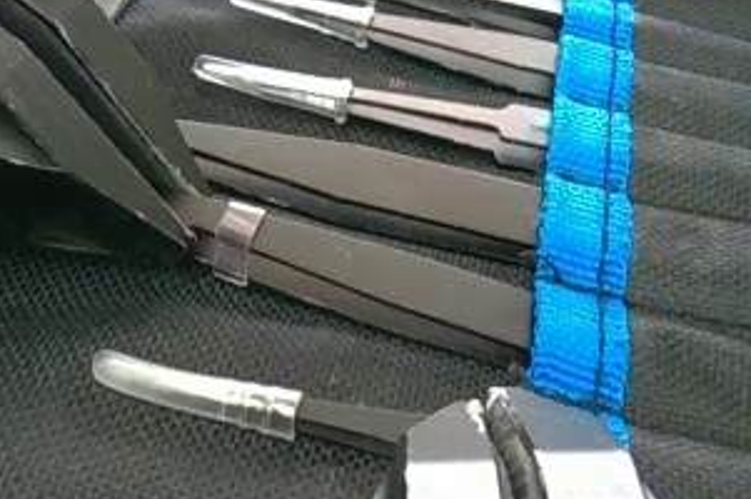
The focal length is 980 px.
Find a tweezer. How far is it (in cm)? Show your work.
Position in the image: (512, 130)
Edge pixels: (202, 56), (548, 143)
Size in the image = sqrt((548 - 202)^2 + (143 - 56)^2) = 357 px
Actual size: about 5.9 cm
Depth = focal length * actual size / size in the image = 980 * 5.9 / 357 = 16.2 cm
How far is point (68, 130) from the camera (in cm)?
11.3
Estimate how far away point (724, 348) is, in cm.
12.9
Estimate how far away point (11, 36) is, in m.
0.109
